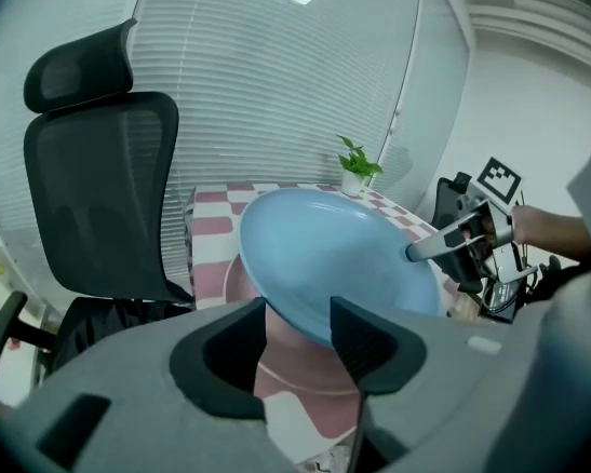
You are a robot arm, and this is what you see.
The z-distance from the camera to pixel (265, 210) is 193 mm.
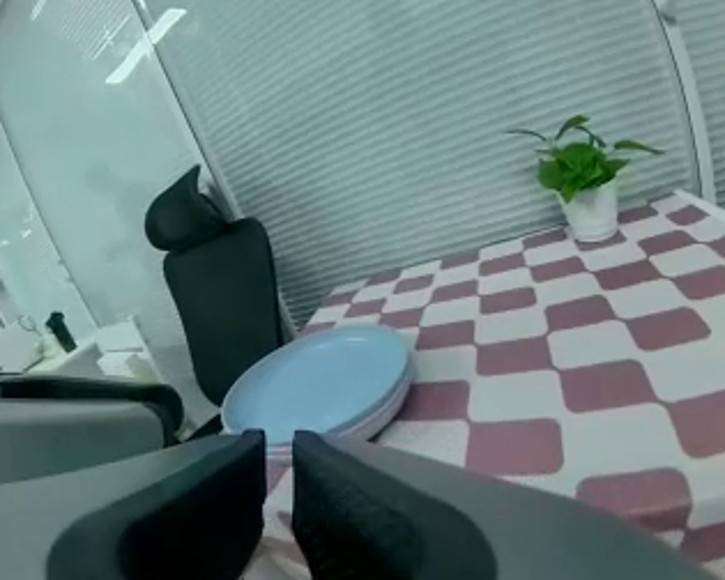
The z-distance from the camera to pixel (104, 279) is 1195 mm.
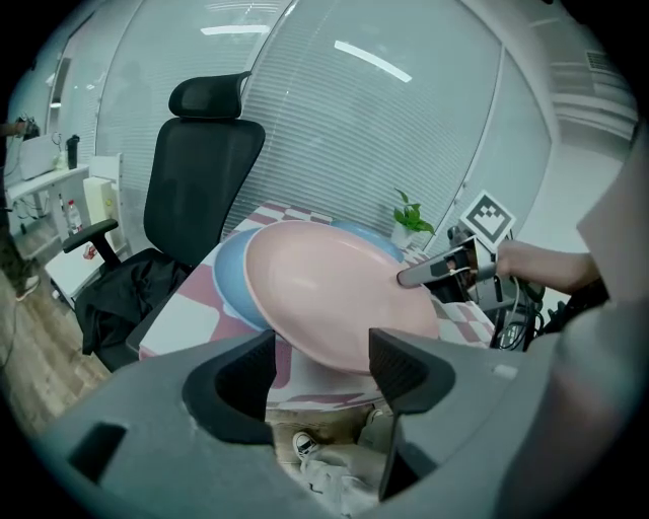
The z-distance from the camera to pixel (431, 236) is 761 mm.
